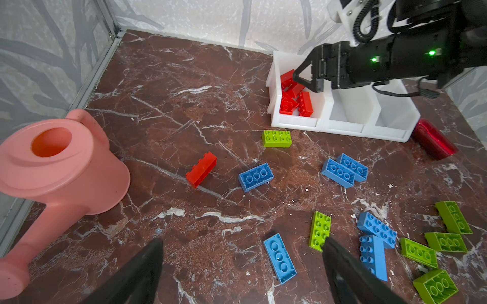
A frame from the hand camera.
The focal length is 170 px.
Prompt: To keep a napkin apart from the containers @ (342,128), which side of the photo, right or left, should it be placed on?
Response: left

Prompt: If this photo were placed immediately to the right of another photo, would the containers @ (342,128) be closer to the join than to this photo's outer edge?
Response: no

